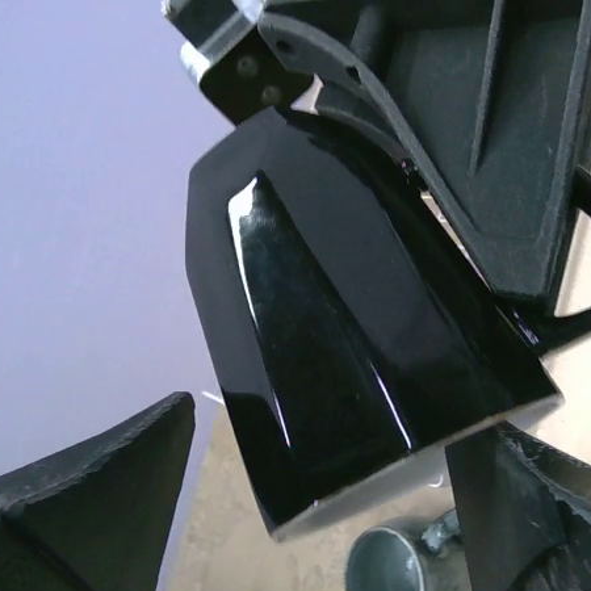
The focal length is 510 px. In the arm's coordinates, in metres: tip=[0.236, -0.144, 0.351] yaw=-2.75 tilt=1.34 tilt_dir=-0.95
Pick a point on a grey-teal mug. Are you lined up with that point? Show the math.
Grey-teal mug: pixel (398, 578)
Going straight down, the gripper lands at: (317, 405)
Gap right in the image ≈ -0.211 m, ignoring height (the point only appears right of the landing spot because of the viewpoint)
Gap up in the image ≈ -0.065 m
Image right, in the arm's axes = (cos(yaw), sin(yaw)) = (cos(-2.75), sin(-2.75)) = (-0.924, -0.382)
Image up, in the arm's axes = (-sin(yaw), cos(yaw)) = (0.382, -0.924)
Move = gap right · image right + gap up · image up = -0.211 · (-0.924, -0.382) + (-0.065) · (0.382, -0.924) = (0.170, 0.141) m
Target = tip + move = (0.236, -0.144) + (0.170, 0.141) = (0.406, -0.003) m
Length of the move = √(0.170² + 0.141²) = 0.221 m
Lined up (within 0.02 m)? 0.221 ≥ 0.02, so no
